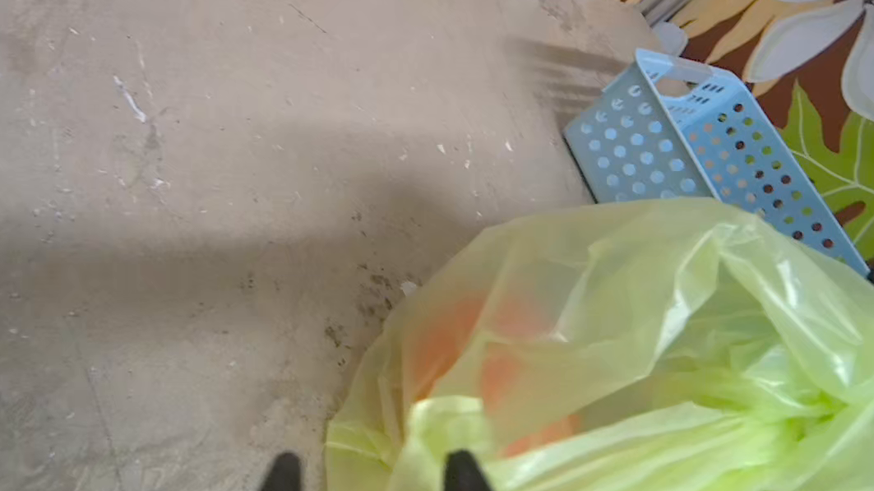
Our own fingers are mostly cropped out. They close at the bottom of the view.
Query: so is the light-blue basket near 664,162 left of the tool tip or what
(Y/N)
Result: N
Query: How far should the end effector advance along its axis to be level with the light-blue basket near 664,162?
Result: 11.4 in
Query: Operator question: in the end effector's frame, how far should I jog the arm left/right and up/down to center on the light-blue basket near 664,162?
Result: right by 8.2 in and down by 3.3 in
